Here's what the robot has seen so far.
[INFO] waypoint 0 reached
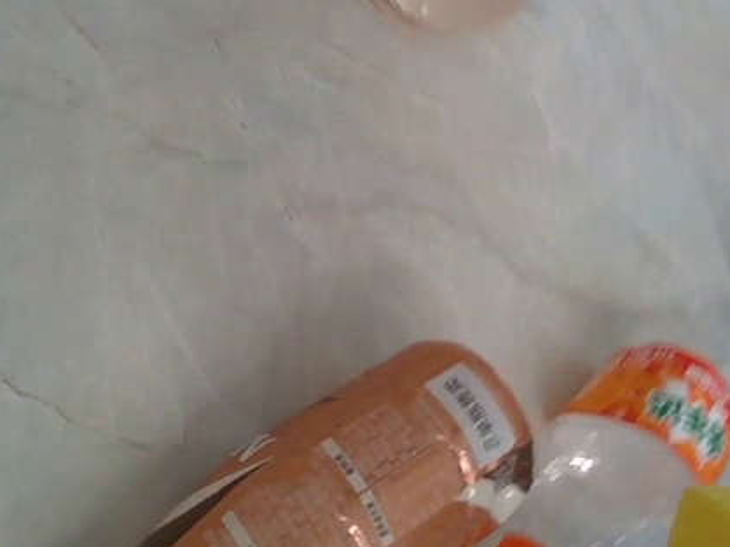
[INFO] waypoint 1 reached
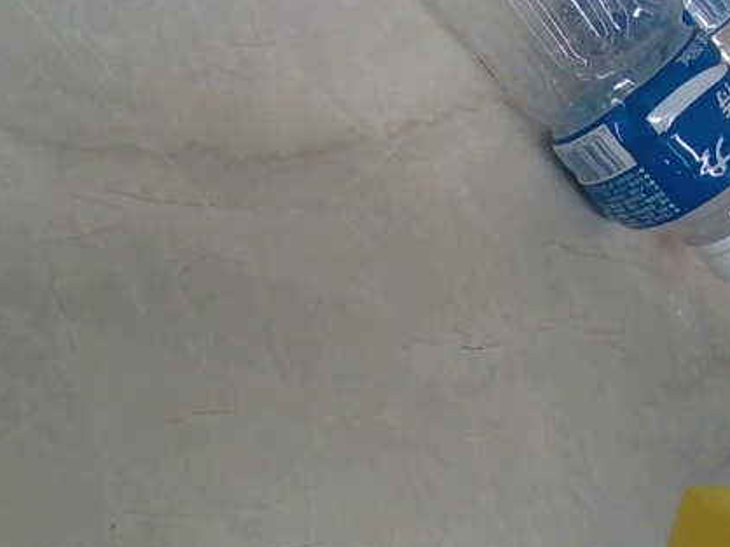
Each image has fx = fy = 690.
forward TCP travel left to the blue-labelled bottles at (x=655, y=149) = 15.5 centimetres.
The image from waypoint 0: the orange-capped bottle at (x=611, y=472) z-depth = 23.3 centimetres.
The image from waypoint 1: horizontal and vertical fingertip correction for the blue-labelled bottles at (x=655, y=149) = 11.2 centimetres right, then 0.7 centimetres up.
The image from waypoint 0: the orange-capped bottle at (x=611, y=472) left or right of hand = Right.
